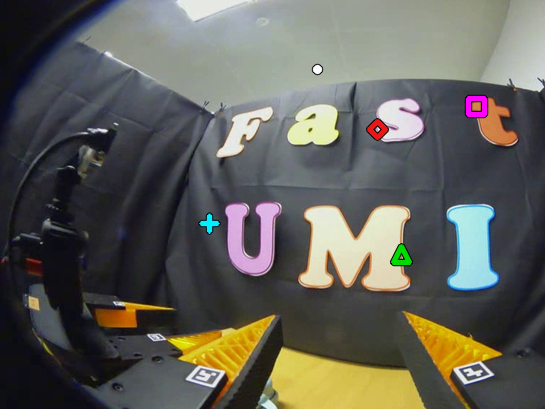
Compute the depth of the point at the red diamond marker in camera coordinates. 81.8 centimeters
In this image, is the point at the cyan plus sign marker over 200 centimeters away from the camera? no
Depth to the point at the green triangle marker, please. 60.4 centimeters
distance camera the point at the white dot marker 218.3 centimeters
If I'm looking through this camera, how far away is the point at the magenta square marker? 59.6 centimeters
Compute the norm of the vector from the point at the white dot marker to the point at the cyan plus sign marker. 225.9 centimeters
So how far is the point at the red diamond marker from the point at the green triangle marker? 56.7 centimeters
